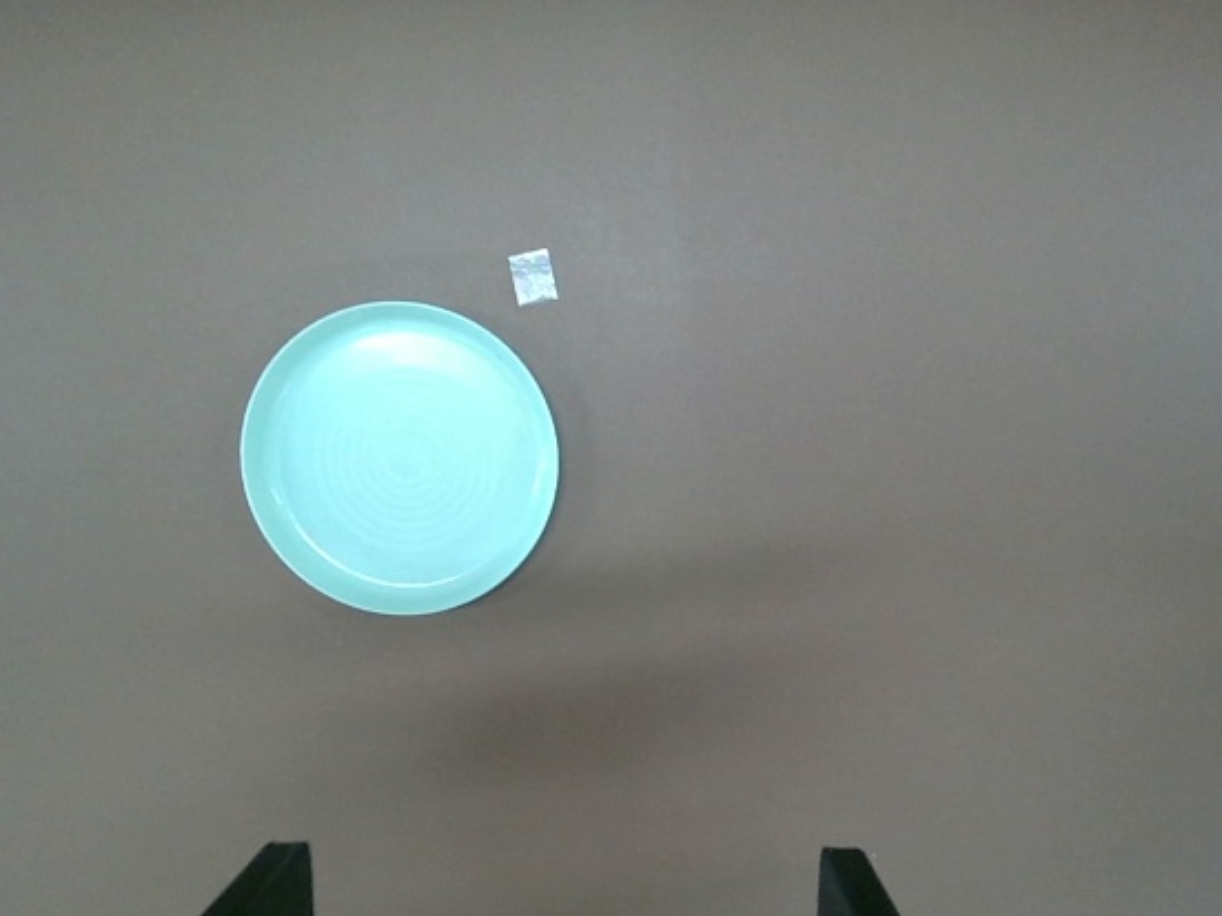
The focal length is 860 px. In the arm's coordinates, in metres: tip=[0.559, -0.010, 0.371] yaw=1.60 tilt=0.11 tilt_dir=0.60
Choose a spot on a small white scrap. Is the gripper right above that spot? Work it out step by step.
Small white scrap: at (535, 287)
Where the gripper would land: (570, 533)
Error right in the image ≈ -0.017 m
Error up in the image ≈ 0.149 m
Image right, in the arm's axes = (cos(yaw), sin(yaw)) = (cos(1.60), sin(1.60)) = (-0.029, 1.000)
Image up, in the arm's axes = (-sin(yaw), cos(yaw)) = (-1.000, -0.029)
Move = error right · image right + error up · image up = -0.017 · (-0.029, 1.000) + 0.149 · (-1.000, -0.029) = (-0.149, -0.021) m
Target = tip + move = (0.559, -0.010) + (-0.149, -0.021) = (0.410, -0.031) m
Distance to move = √((-0.149)² + (-0.021)²) = 0.150 m
Lined up (within 0.02 m)? 0.150 ≥ 0.02, so no
